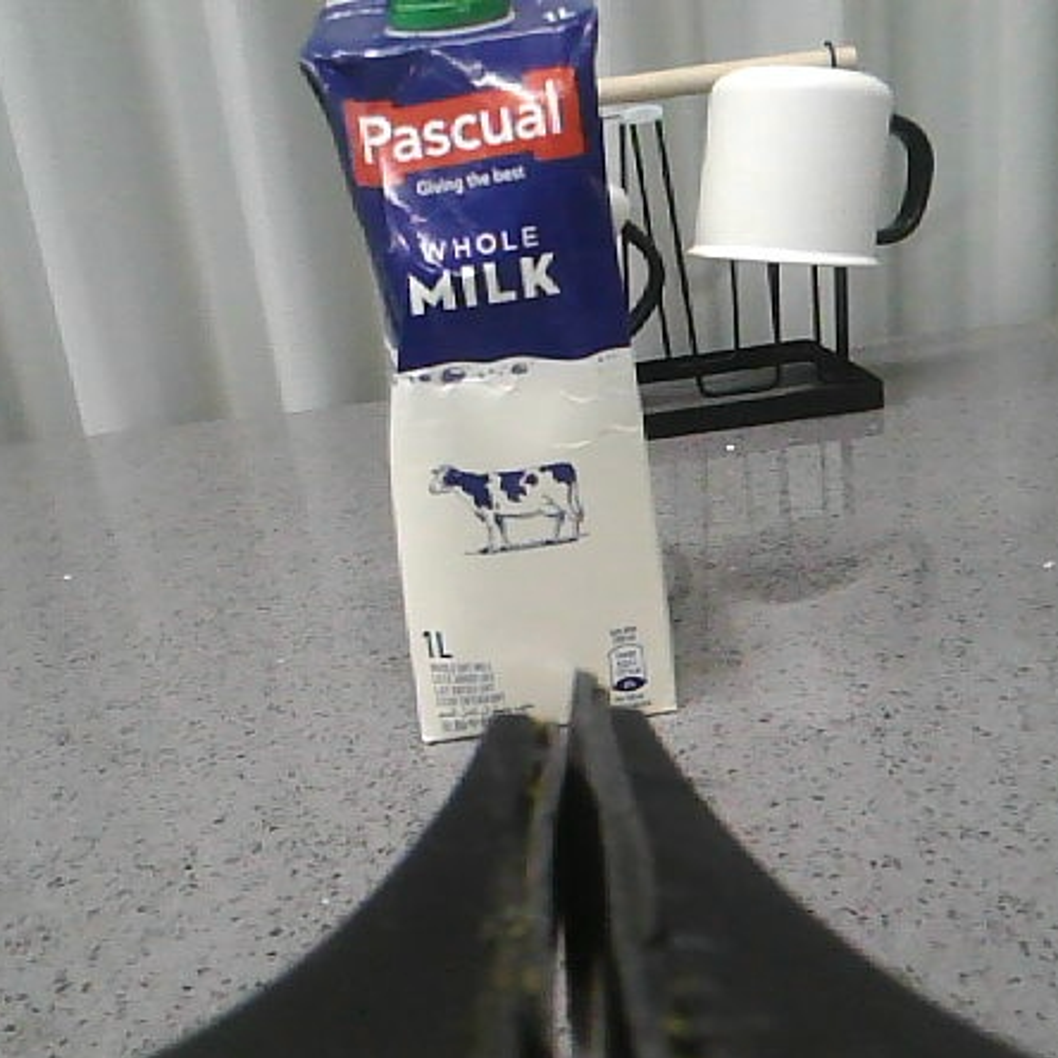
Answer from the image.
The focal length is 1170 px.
Let's figure out how wide the cup at [794, 148] is.
8.7 centimeters.
Which is farther away in this picture, the milk carton at [456, 101] or the cup at [794, 148]?
The cup.
